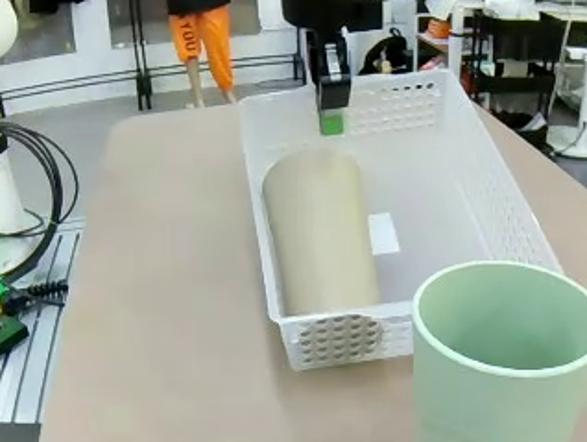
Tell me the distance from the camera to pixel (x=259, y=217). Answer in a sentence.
The depth is 0.522 m.
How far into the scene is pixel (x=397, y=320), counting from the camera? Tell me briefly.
About 0.452 m from the camera.
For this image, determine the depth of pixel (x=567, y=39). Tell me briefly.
3.108 m.
